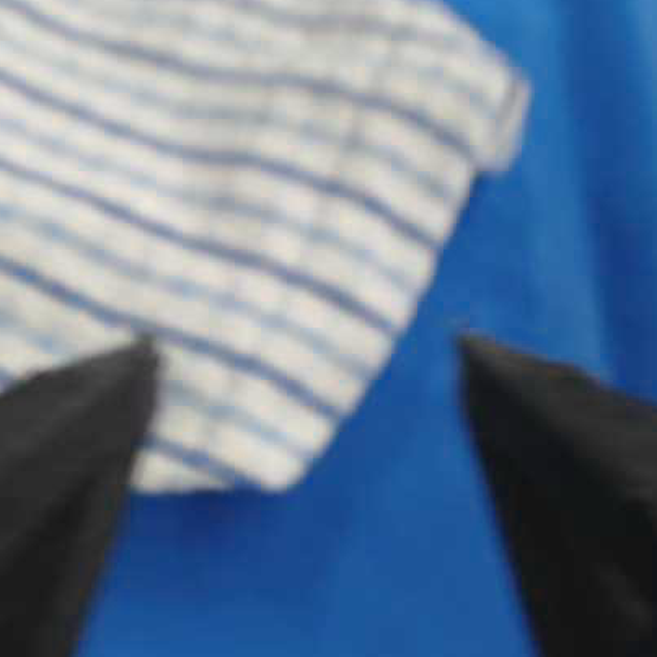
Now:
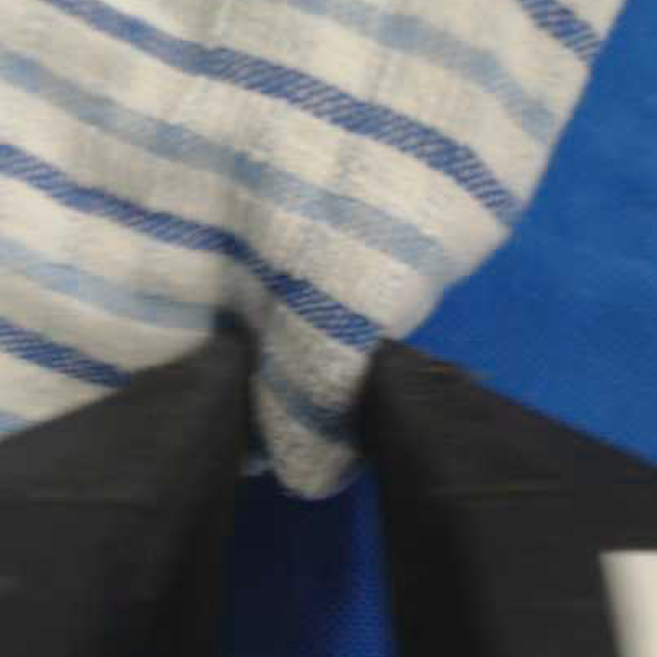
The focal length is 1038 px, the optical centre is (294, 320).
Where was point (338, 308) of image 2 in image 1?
[287, 379]
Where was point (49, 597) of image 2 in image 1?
on the gripper
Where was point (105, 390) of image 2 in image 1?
moved
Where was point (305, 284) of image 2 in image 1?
[269, 366]
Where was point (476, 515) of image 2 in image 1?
on the gripper
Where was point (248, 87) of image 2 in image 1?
[238, 264]
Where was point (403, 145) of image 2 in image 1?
[321, 294]
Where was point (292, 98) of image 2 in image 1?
[262, 269]
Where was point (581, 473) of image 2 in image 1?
on the gripper
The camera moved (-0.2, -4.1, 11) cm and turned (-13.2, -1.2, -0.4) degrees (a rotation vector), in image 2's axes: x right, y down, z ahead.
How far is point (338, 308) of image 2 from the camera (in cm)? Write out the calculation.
Match in image 1: (287, 379)
Lens distortion: small
Corrected for the turn = (287, 379) rotated by (13.2, 1.2, 0.4) degrees = (309, 138)
Shift in y = 138 - 308 = -170 px
Pixels from centre = 138 - 320 = -182 px
Depth = (focal length * move down - pixels from centre * move ahead) / shift = (1038 * (-4.1) - (-182) * 11) / (-170) = (-4255.8 - (-2002)) / (-170) = -2253.8 / (-170) = 13.3 cm
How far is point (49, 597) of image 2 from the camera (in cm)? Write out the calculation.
Match in image 1: it moves with the camera, so can't triangulate
Depth ~ 8.9 cm
